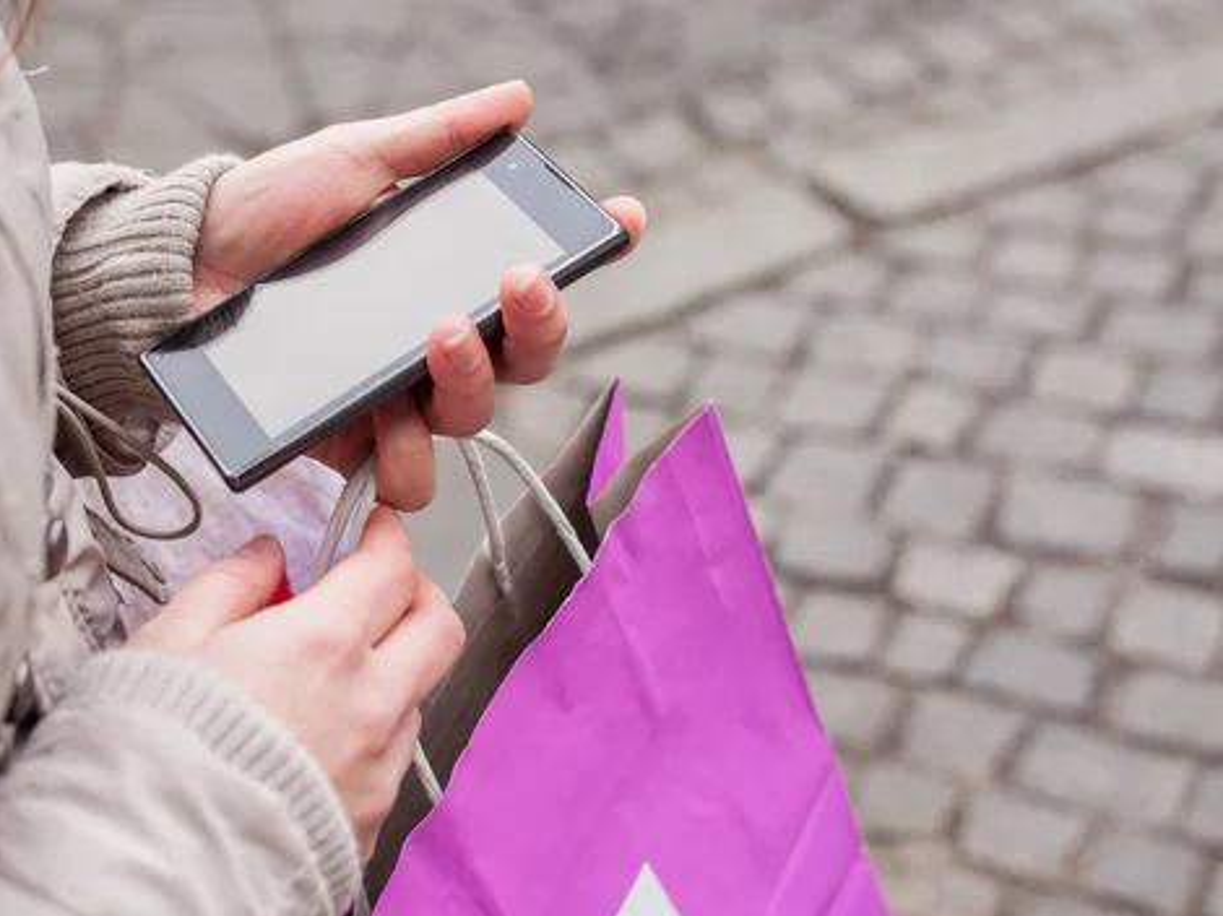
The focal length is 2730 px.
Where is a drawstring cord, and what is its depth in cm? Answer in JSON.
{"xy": [97, 467], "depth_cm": 85.1}
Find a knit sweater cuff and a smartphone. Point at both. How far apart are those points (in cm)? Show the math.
Knit sweater cuff: at (238, 748), depth ≈ 71.2 cm
Smartphone: at (370, 303), depth ≈ 84.7 cm
Gap in the image plane ≈ 13.0 cm
Depth gap = 84.7 - 71.2 = 13.5 cm
Total distance = √(gap in the image plane² + depth gap²) = √(13.0² + 13.5²) = 18.7 cm
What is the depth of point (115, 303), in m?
0.881
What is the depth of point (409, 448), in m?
0.829
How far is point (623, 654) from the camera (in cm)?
85.1
